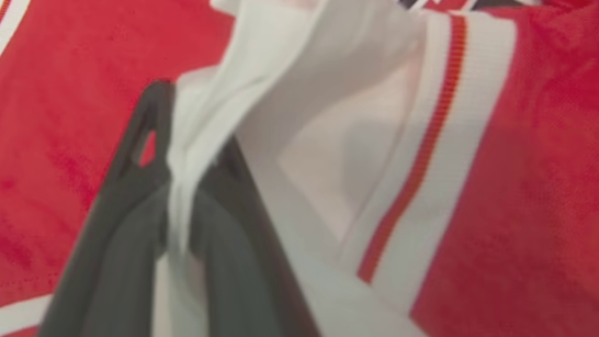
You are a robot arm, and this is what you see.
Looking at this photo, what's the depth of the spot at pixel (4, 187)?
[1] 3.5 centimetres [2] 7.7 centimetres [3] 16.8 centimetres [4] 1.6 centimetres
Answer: [3] 16.8 centimetres
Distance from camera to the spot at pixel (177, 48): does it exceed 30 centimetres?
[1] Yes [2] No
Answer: [2] No
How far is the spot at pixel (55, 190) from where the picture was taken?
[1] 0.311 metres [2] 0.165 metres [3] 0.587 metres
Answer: [2] 0.165 metres
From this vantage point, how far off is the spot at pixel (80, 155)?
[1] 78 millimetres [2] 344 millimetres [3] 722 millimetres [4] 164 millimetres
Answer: [4] 164 millimetres
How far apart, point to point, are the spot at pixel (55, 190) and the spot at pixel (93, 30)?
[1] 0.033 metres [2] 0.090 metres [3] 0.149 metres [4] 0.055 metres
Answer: [4] 0.055 metres
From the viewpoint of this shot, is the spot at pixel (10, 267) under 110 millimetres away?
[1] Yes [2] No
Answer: [2] No
